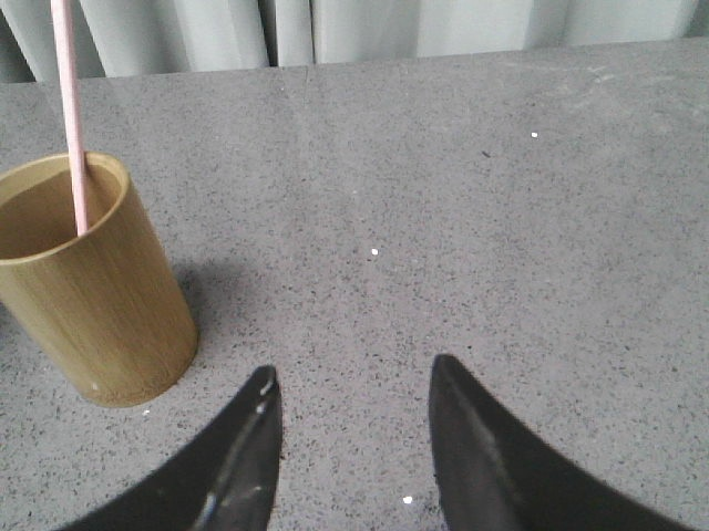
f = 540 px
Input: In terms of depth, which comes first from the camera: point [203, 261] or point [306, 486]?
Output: Going with point [306, 486].
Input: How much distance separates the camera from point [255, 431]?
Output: Depth: 8.6 centimetres.
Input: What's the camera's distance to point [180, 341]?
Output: Close to 32.4 centimetres.
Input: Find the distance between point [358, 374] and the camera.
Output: Point [358, 374] sits about 33.4 centimetres away.
